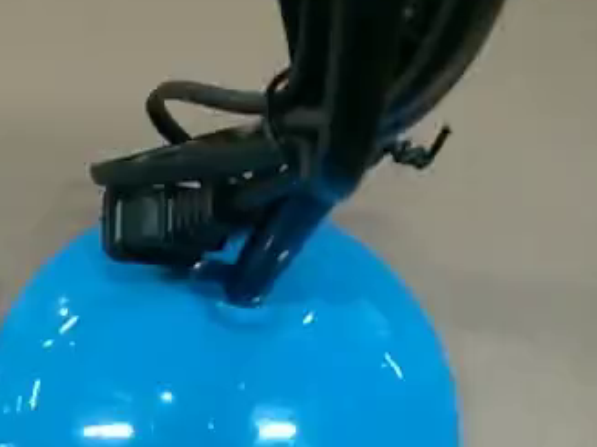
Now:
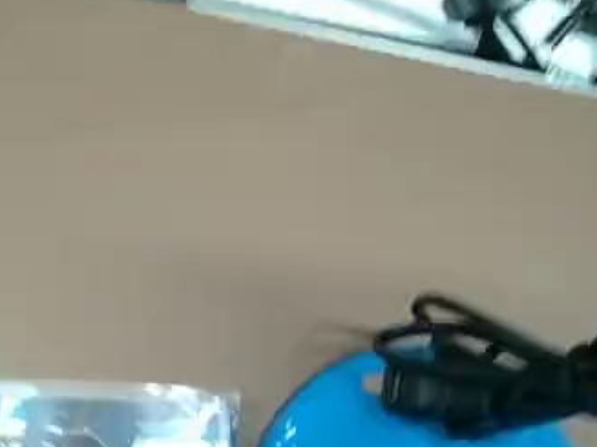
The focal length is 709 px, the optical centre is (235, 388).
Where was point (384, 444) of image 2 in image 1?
[158, 322]
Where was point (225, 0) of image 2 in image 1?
out of view
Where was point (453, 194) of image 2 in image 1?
[257, 12]
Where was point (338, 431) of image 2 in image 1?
[93, 310]
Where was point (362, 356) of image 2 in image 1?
hidden
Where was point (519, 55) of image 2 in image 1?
out of view
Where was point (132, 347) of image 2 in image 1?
out of view
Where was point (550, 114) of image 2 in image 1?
out of view
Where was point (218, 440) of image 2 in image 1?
out of view
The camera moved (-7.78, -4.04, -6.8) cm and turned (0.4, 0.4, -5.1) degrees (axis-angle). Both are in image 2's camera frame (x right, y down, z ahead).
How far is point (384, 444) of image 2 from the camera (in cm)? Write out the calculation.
Same point in image 1: (158, 322)
Lens distortion: small
Without the rotation = (158, 322) rotated by (-0.4, -0.4, 5.1) degrees = (159, 320)
Shift in x = 159 - 384 = -225 px
Pixels from centre = 159 - 235 = -76 px
Depth = (focal length · move right - pixels from centre · move ahead) / shift = (709 · (-7.78) - (-76) · (-6.8)) / (-225) = (-5516.02 - 516.8) / (-225) = -6032.82 / (-225) = 26.8 cm
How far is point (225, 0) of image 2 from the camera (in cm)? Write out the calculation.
Same point in image 1: out of view, so can't triangulate
Estimated depth ≈ 30.8 cm
